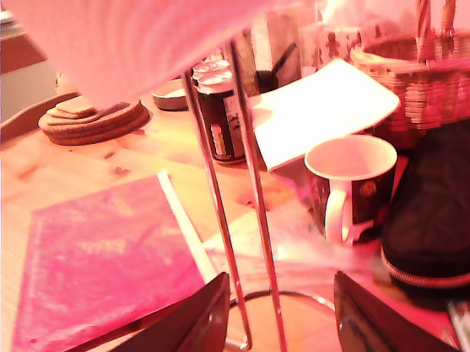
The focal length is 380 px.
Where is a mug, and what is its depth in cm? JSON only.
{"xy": [351, 168], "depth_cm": 37.0}
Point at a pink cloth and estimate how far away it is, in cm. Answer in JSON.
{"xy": [119, 48], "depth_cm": 9.7}
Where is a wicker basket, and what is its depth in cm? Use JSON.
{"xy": [451, 76], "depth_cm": 40.8}
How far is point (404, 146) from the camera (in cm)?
47.5
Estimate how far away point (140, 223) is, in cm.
42.5
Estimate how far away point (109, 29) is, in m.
0.095
